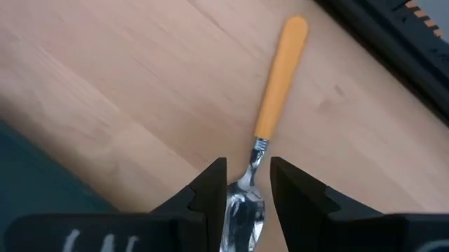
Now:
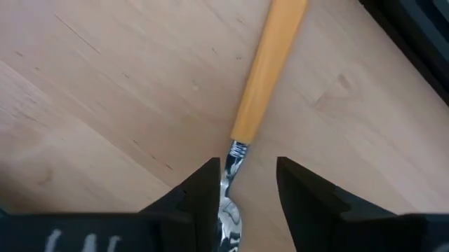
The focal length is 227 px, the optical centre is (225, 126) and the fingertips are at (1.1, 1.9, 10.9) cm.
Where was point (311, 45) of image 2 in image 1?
[312, 64]
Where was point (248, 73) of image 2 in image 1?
[265, 87]
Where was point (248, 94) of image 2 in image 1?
[266, 102]
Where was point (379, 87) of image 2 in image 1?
[368, 94]
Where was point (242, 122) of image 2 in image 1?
[262, 123]
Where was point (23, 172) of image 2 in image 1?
[98, 166]
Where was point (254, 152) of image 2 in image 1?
[272, 146]
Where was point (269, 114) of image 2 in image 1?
[282, 117]
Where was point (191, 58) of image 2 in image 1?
[222, 77]
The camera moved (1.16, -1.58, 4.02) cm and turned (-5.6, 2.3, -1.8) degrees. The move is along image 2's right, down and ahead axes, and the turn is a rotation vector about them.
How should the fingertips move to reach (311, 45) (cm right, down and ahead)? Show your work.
Match in image 1: (312, 64)
Lens distortion: small
With the camera's turn undone = (312, 64) rotated by (5.6, -2.3, 1.8) degrees = (307, 43)
Disparity in x = 307 - 311 = -4 px, too small to triangulate
Estimated depth ~ 13.2 cm
Right of the camera = (x - centre x) * depth / focal length = (311 - 225) * 13.2 / 227 = 5.0 cm
Down from the camera = (y - centre y) * depth / focal length = (45 - 126) * 13.2 / 227 = -4.7 cm
Offset = (right, down, depth) - fingertips = (5.0, -4.7, 13.2) - (1.1, 1.9, 10.9) = (3.9, -6.6, 2.3) cm
Between the fingers? no
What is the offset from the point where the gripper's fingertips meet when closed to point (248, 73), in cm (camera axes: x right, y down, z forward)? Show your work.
Match in image 1: (265, 87)
Lens distortion: small
With the camera's turn undone = (265, 87) rotated by (5.6, -2.3, 1.8) degrees = (258, 65)
Disparity in x = 258 - 248 = 10 px
Pixels from centre = 258 - 225 = 33 px
Depth = (focal length * move right - pixels from centre * move ahead) / disparity = (227 * 1.16 - 33 * 4.02) / 10 = (263.32 - 132.66) / 10 = 130.66 / 10 = 13.1 cm
Right of the camera = (x - centre x) * depth / focal length = (248 - 225) * 13.1 / 227 = 1.3 cm
Down from the camera = (y - centre y) * depth / focal length = (73 - 126) * 13.1 / 227 = -3.1 cm
Offset = (right, down, depth) - fingertips = (1.3, -3.1, 13.1) - (1.1, 1.9, 10.9) = (0.2, -5.0, 2.2) cm
Between the fingers? no
